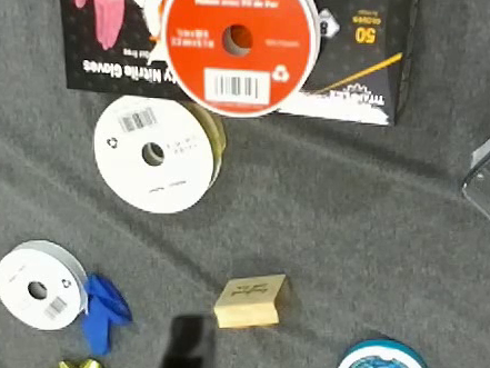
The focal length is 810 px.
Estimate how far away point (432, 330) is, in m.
0.680
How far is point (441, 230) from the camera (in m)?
0.639
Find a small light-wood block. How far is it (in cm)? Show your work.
Location: (247, 308)
Edge pixels: (215, 304), (281, 299)
Size in pixels = √((281 − 215)² + (304 − 299)²) = 66 px
Real size ≈ 5.6 cm
Depth = focal length × real size ÷ size in pixels = 810 × 5.6 ÷ 66 = 68.7 cm
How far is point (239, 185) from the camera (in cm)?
66.3
